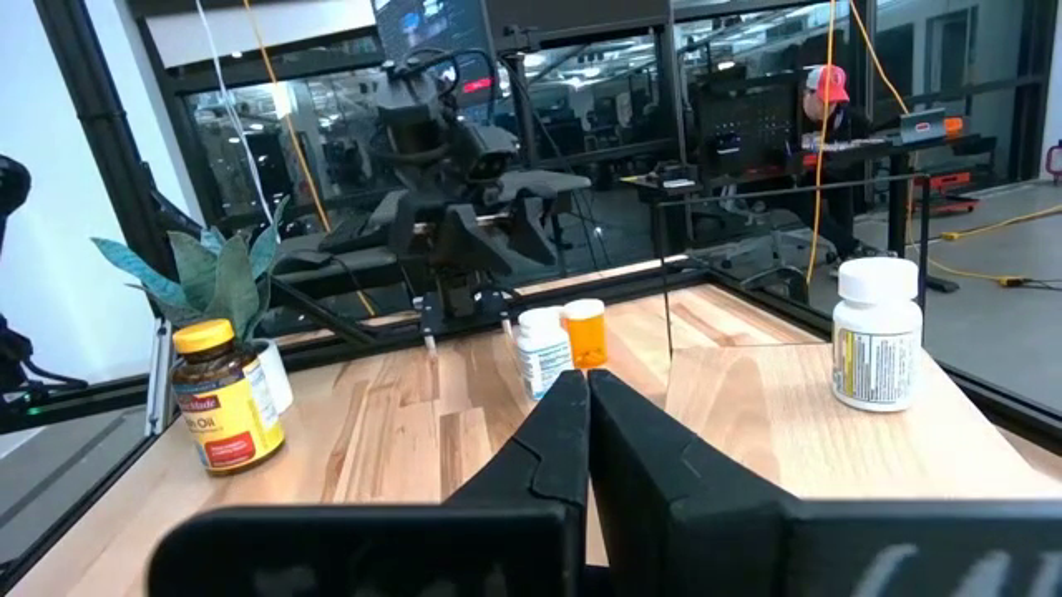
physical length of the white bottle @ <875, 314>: 9.9 centimeters.
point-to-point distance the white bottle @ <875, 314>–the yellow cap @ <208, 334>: 51.7 centimeters.
